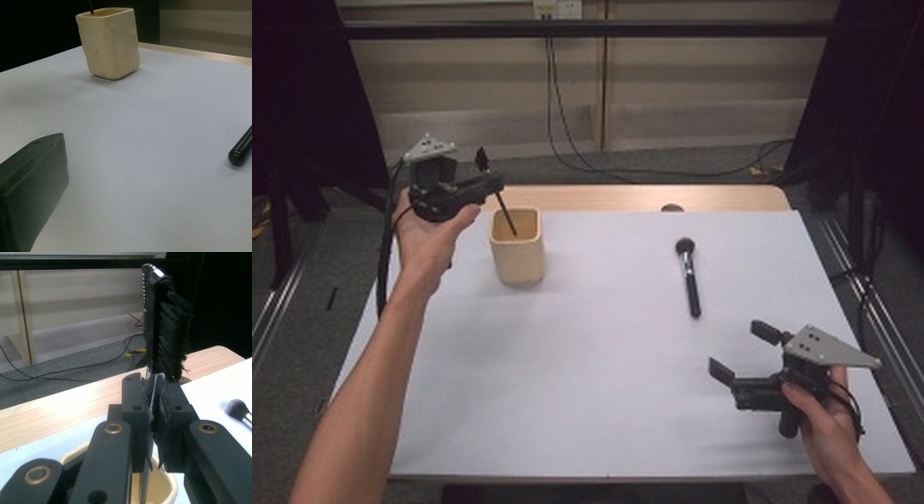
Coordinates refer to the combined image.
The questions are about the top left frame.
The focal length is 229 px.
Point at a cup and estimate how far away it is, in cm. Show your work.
Location: (108, 42)
Edge pixels: (83, 48), (137, 39)
Span in the image = √((137 − 83)² + (48 − 39)²) = 55 px
Actual span ≈ 9.6 cm
Distance from the camera = focal length × actual span ÷ span in the image = 229 × 9.6 ÷ 55 = 40.0 cm
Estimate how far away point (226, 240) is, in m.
0.162
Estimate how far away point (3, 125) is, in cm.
32.0
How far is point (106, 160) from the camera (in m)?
0.242
